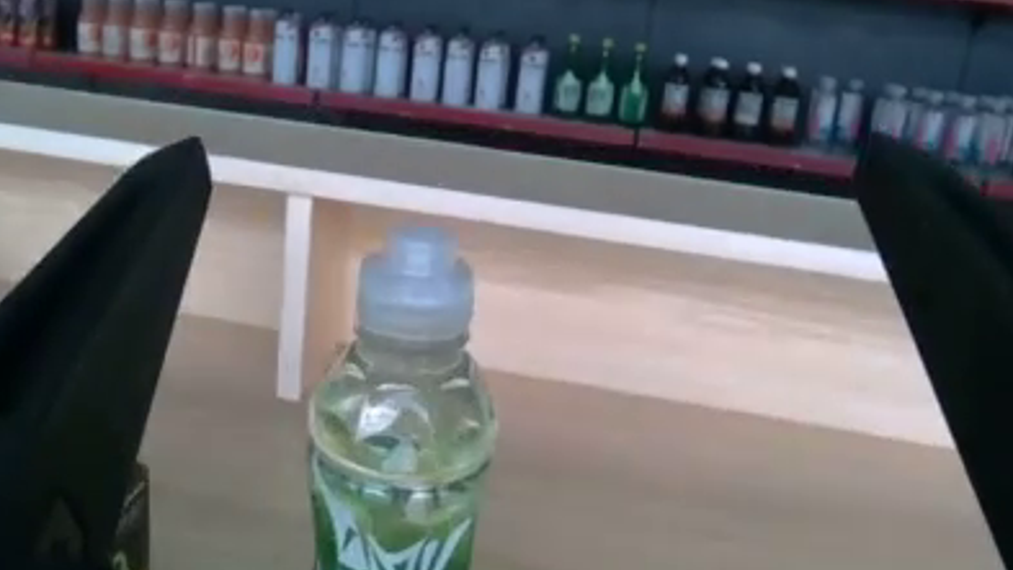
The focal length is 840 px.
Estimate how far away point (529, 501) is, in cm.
52.0
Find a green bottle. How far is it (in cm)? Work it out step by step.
Position in the image: (398, 429)
Edge pixels: (308, 422), (496, 422)
Span in pixels = 496 - 308 = 188 px
Real span ~ 5.6 cm
Depth = focal length * real span / span in pixels = 840 * 5.6 / 188 = 25.0 cm
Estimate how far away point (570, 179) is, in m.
0.606
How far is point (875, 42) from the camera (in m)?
2.065
